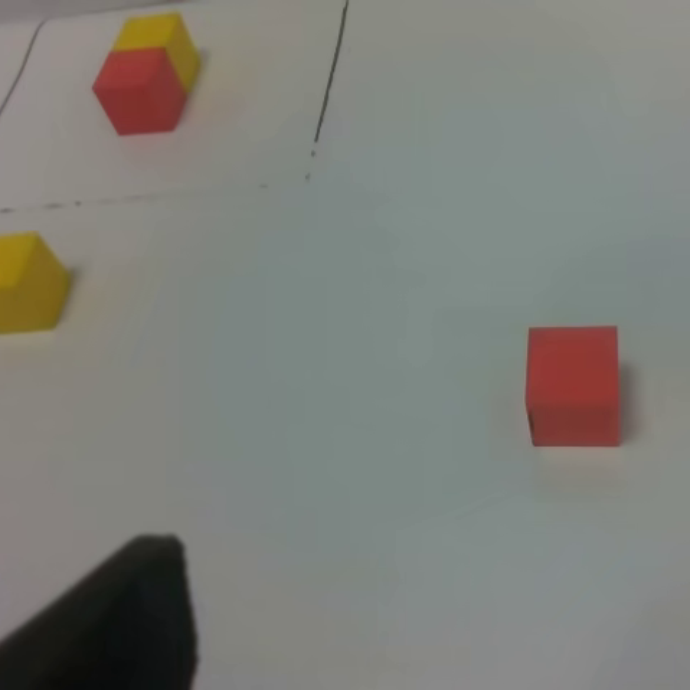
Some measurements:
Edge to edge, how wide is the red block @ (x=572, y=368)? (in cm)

My estimate is 3.9 cm.

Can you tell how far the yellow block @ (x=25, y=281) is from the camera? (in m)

Its depth is about 0.478 m.

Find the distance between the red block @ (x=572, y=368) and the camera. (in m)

The camera is 0.381 m from the red block @ (x=572, y=368).

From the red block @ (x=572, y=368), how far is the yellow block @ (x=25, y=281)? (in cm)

Approximately 30.1 cm.

